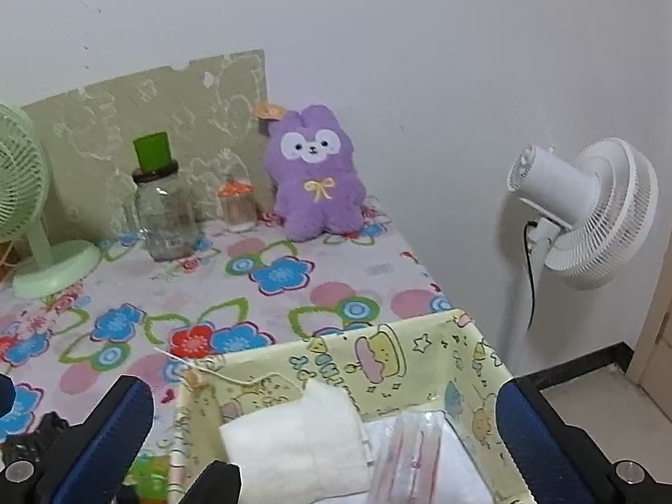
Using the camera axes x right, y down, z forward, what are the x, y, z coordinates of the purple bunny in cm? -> (-2.1, -16.1, 62.7)
